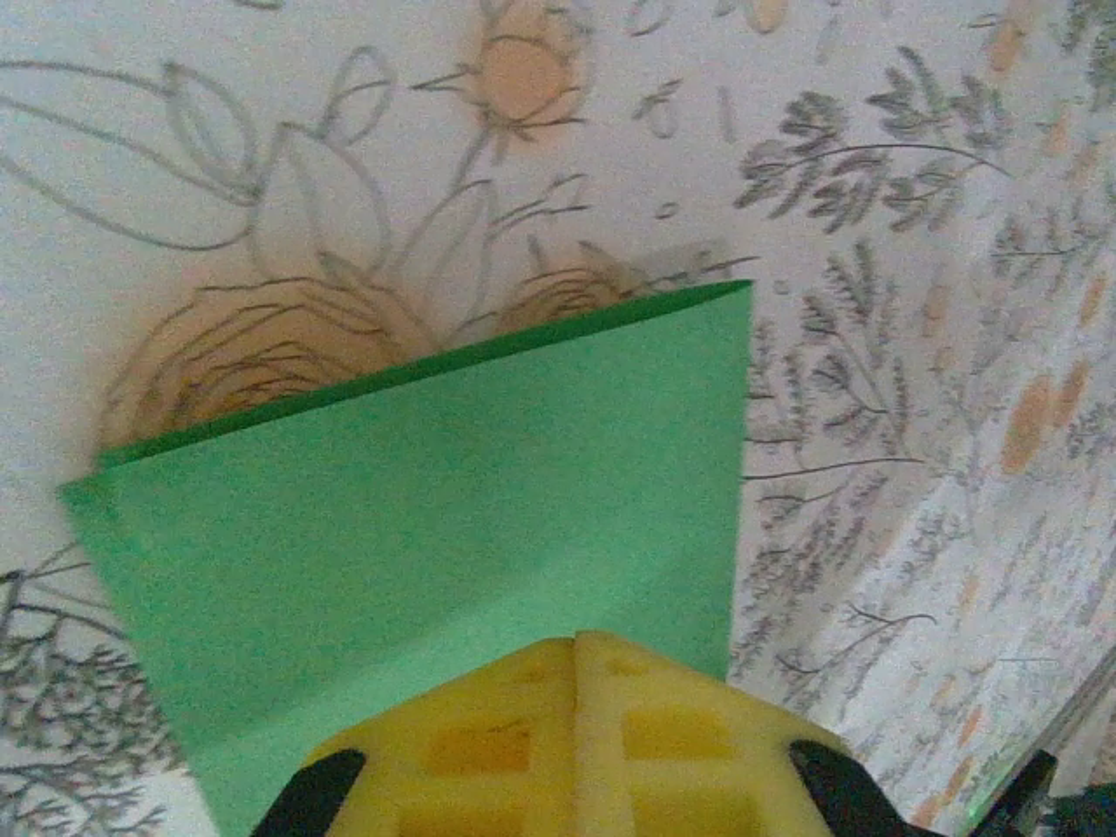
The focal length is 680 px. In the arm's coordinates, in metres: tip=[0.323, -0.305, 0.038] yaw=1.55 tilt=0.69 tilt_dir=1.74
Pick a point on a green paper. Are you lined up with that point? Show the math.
Green paper: pixel (436, 506)
Where the gripper would land if lowered vertically: (507, 613)
Gap right in the image ≈ -0.010 m
Gap up in the image ≈ 0.022 m
Image right, in the arm's axes = (cos(yaw), sin(yaw)) = (cos(1.55), sin(1.55)) = (0.021, 1.000)
Image up, in the arm's axes = (-sin(yaw), cos(yaw)) = (-1.000, 0.021)
Move = gap right × image right + gap up × image up = -0.010 × (0.021, 1.000) + 0.022 × (-1.000, 0.021) = (-0.022, -0.010) m
New position = tip + move = (0.323, -0.305) + (-0.022, -0.010) = (0.301, -0.315) m
Distance to move = √((-0.022)² + (-0.010)²) = 0.024 m
Lined up (within 0.02 m)? 0.024 ≥ 0.02, so no
